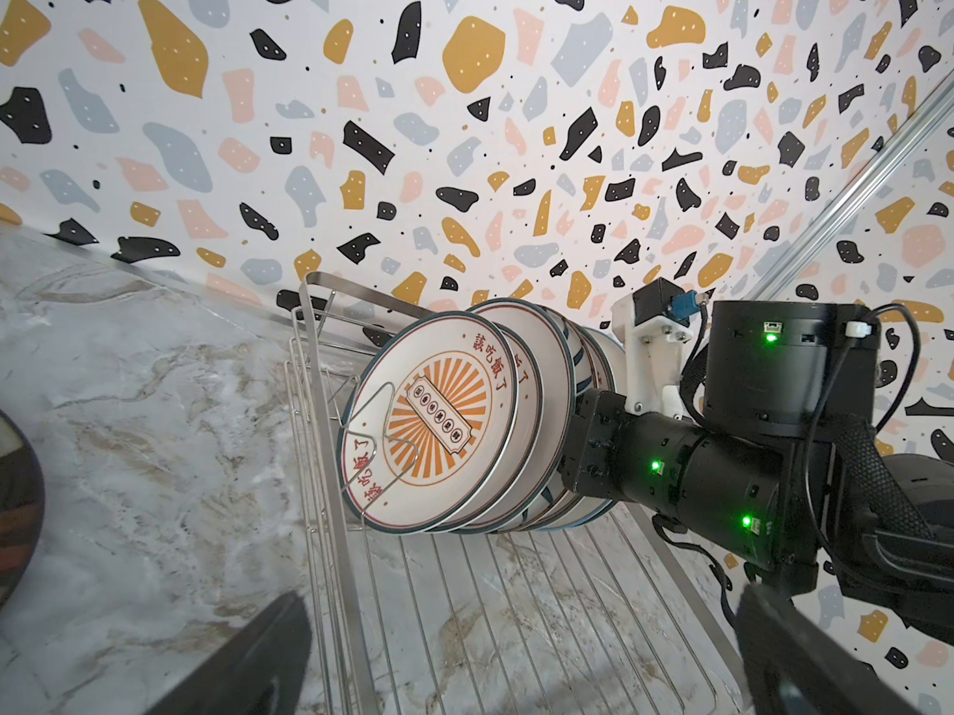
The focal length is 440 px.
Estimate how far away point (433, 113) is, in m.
0.456
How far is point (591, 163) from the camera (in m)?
0.555
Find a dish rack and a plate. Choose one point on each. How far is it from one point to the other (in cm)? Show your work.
Dish rack: pixel (518, 633), depth ≈ 38.5 cm
Plate: pixel (432, 408), depth ≈ 37.1 cm
Difference across the image ≈ 20.0 cm
Depth difference = 38.5 − 37.1 = 1.4 cm
Total distance = √(difference across the image² + depth difference²) = √(20.0² + 1.4²) = 20.0 cm
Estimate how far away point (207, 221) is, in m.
0.442
